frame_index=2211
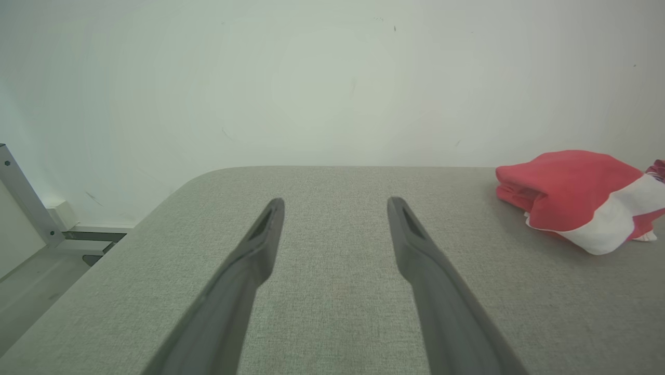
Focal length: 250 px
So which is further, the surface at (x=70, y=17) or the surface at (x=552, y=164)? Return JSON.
{"result": "surface at (x=70, y=17)"}
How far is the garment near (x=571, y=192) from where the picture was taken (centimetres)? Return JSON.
{"result_cm": 23.2}
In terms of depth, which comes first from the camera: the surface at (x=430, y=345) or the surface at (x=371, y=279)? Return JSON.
{"result": "surface at (x=430, y=345)"}
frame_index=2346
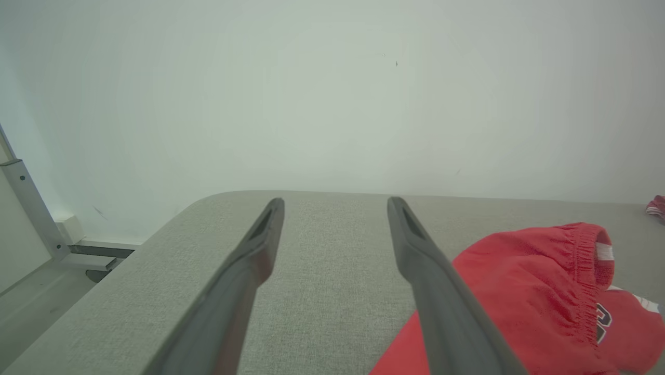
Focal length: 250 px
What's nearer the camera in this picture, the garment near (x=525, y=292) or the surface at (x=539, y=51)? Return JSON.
{"result": "garment near (x=525, y=292)"}
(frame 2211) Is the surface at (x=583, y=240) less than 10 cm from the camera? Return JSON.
{"result": false}
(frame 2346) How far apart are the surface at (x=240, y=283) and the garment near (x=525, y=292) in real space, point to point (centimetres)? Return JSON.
{"result_cm": 22.6}
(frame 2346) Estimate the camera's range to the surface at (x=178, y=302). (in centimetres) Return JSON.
{"result_cm": 26.5}
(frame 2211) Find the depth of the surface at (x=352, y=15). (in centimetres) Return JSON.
{"result_cm": 51.2}
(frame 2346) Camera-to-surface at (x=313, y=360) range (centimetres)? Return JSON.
{"result_cm": 21.2}
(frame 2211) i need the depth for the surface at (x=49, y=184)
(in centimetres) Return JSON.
{"result_cm": 71.9}
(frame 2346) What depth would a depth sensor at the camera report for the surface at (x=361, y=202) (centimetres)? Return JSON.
{"result_cm": 45.9}
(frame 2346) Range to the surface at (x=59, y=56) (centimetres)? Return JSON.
{"result_cm": 58.8}
